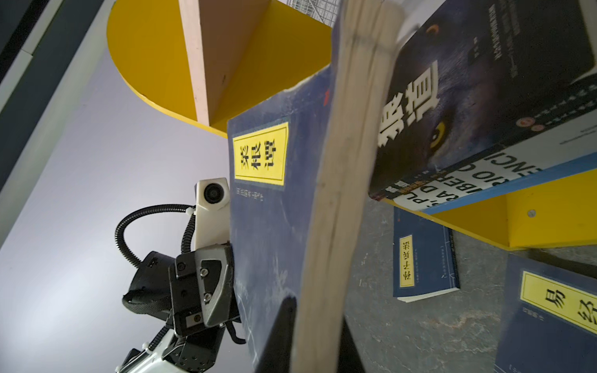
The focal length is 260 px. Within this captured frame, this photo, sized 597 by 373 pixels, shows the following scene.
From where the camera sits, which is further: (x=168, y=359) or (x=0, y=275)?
(x=0, y=275)

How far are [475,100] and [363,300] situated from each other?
588mm

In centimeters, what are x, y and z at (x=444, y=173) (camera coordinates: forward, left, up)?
(22.0, -12.4, 1.1)

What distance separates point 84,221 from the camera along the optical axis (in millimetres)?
804

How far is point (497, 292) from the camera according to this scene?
348mm

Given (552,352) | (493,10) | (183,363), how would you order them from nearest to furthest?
(493,10)
(552,352)
(183,363)

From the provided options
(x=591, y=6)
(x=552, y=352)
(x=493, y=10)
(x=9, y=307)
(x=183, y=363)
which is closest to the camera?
(x=591, y=6)

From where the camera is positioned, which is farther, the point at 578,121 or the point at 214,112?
the point at 214,112

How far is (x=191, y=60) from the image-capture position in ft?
0.601

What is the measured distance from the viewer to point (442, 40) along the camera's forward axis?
0.735ft

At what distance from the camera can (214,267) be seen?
9.88 inches

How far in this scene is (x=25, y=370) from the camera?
29.95 inches

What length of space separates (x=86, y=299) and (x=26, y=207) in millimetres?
295

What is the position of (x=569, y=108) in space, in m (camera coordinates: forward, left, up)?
(0.130, -0.142, 0.038)

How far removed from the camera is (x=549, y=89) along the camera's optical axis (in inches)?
5.04

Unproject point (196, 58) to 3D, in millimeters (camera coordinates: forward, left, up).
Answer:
(181, 71, 84)

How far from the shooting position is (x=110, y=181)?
32.31 inches

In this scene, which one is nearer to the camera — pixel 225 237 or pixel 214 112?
pixel 214 112

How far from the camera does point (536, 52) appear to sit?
0.451ft

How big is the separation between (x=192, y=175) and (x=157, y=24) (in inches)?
24.41

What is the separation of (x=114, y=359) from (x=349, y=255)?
3.281ft

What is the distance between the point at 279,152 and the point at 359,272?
2.216ft

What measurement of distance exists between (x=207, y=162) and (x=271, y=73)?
24.53 inches
